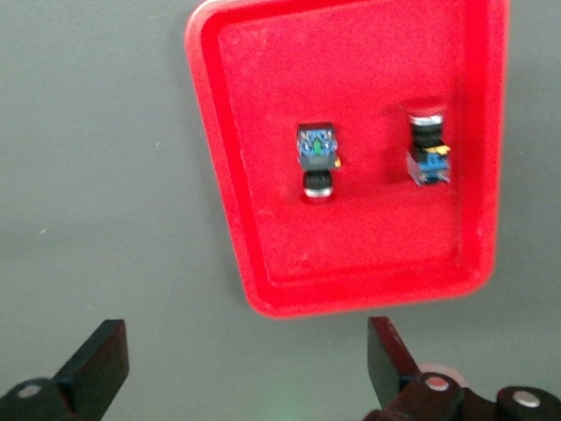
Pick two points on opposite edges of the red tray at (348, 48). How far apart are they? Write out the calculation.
Real size ≈ 26.6 cm
Edges: (214, 166), (501, 116)
Apparent size = √((501 - 214)² + (166 - 116)²) = 291 px
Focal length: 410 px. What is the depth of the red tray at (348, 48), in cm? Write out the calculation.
Distance = focal length × real size / apparent size = 410 × 26.6 / 291 = 37.5 cm
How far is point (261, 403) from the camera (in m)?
0.56
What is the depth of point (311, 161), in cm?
38.2
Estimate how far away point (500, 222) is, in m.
0.44
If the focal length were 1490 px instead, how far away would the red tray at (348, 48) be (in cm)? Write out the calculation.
Distance = focal length × real size / apparent size = 1490 × 26.6 / 291 = 136.2 cm
